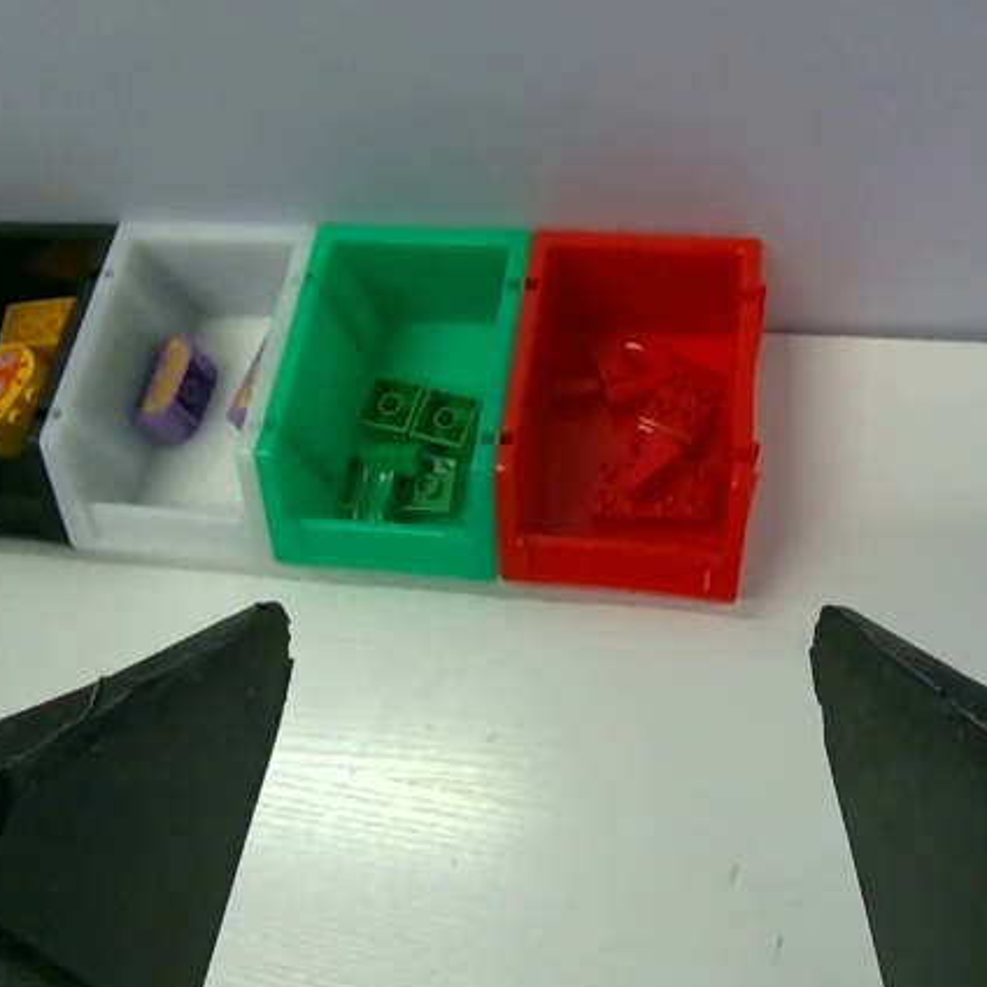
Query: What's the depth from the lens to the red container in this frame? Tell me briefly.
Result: 48.5cm.
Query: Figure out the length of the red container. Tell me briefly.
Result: 18.2cm or so.
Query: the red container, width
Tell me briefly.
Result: Best guess: 11.8cm.
